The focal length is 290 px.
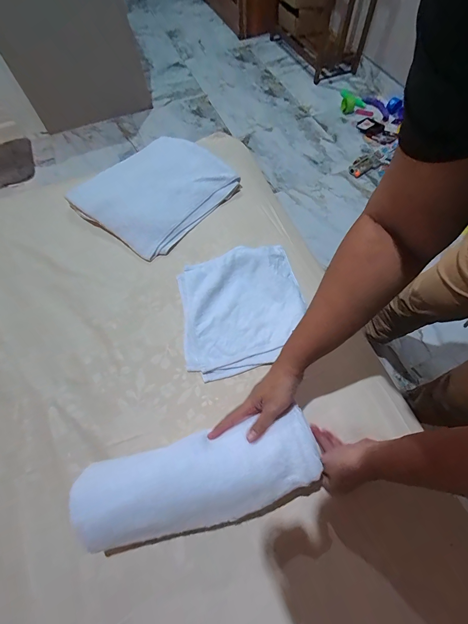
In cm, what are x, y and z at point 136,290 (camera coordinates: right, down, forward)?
(-21.0, -4.6, 61.9)

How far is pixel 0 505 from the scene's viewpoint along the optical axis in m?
0.44

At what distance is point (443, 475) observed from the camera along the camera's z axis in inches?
12.80

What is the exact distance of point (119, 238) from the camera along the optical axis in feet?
2.19

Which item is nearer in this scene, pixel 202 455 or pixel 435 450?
pixel 435 450

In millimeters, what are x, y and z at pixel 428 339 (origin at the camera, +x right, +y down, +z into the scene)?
(709, 102, 1043)

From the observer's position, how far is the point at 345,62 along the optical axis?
1.70m

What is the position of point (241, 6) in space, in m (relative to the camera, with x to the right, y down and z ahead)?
(0.044, -1.779, 1.666)

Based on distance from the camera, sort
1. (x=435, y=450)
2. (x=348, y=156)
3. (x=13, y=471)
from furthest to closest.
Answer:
(x=348, y=156) > (x=13, y=471) > (x=435, y=450)

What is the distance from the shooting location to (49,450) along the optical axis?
0.48m

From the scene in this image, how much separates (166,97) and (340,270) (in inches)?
72.57

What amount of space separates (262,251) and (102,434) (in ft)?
1.52

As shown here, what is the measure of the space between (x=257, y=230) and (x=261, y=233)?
0.01 metres

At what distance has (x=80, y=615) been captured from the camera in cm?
37.6

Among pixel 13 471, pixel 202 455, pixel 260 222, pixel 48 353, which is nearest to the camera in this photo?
pixel 202 455

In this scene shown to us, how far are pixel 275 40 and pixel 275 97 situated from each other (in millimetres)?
561

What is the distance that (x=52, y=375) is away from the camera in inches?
21.07

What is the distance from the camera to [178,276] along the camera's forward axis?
623 mm

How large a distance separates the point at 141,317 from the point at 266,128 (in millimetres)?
1497

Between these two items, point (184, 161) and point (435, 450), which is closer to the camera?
point (435, 450)

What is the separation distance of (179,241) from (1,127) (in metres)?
1.51

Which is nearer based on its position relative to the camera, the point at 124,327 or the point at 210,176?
the point at 124,327

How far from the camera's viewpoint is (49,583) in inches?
15.36
